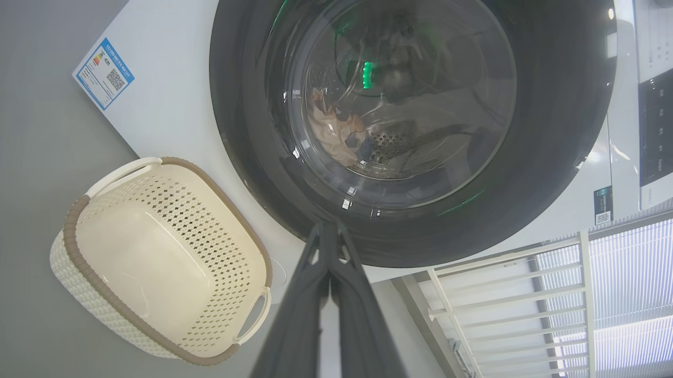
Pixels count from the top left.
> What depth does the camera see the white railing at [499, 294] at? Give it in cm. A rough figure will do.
165
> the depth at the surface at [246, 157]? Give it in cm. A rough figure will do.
38
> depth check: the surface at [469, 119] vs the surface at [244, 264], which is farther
surface at [244, 264]
